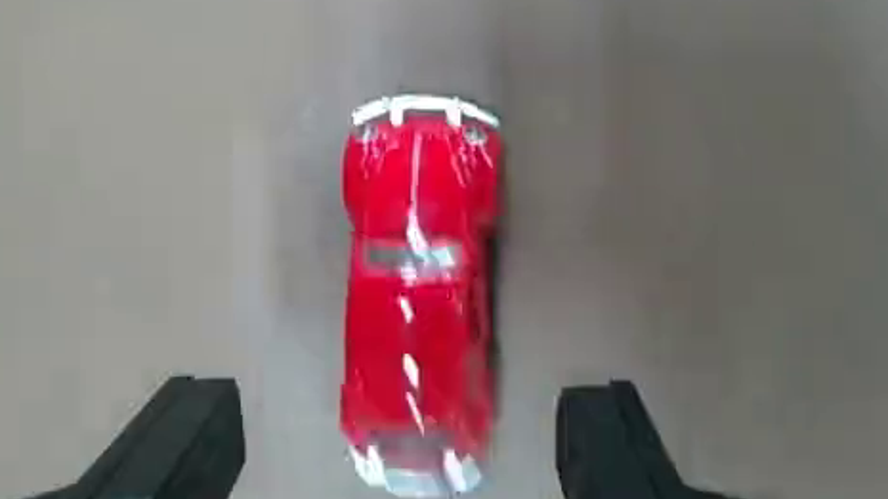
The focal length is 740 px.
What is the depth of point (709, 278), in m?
0.223
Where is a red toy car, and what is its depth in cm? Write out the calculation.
Position in the image: (422, 153)
Edges: (417, 496), (423, 96)
Apparent size = √((423 - 417)² + (496 - 96)²) = 400 px
True size ≈ 11.9 cm
Distance from the camera = focal length × true size / apparent size = 740 × 11.9 / 400 = 22.0 cm
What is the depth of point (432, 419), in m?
0.208
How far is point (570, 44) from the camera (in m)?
0.222
